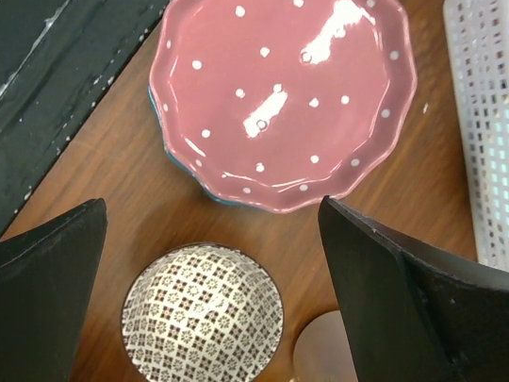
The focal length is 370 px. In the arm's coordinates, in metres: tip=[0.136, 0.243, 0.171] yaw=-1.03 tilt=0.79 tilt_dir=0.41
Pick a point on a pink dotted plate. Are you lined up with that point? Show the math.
Pink dotted plate: pixel (284, 82)
Going straight down, the gripper lands at: (191, 169)
Error right in the picture ≈ 0.072 m
Error up in the picture ≈ 0.065 m
Picture right, in the arm's axes = (cos(yaw), sin(yaw)) = (cos(-1.03), sin(-1.03)) = (0.515, -0.857)
Picture up, in the arm's axes = (-sin(yaw), cos(yaw)) = (0.857, 0.515)
Move = error right × picture right + error up × picture up = 0.072 × (0.515, -0.857) + 0.065 × (0.857, 0.515) = (0.093, -0.028) m
Goal = tip + move = (0.136, 0.243) + (0.093, -0.028) = (0.229, 0.215) m
Length of the move = √(0.093² + (-0.028)²) = 0.097 m
Lined up (within 0.02 m)? 0.097 ≥ 0.02, so no
